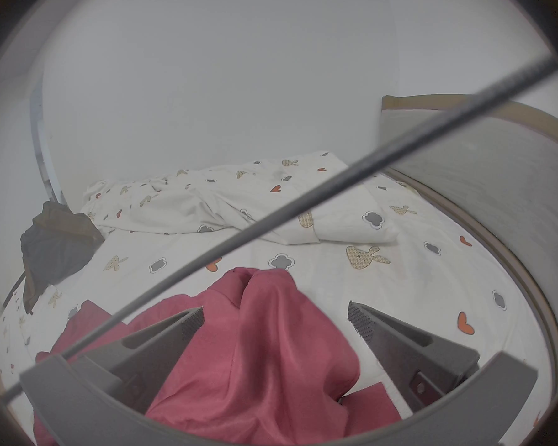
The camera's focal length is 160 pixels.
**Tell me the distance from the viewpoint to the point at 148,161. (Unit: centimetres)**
82

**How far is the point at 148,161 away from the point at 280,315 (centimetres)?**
118

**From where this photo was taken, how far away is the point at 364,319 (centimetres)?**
7

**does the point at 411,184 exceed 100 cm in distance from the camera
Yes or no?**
No

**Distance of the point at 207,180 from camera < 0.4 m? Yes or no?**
No

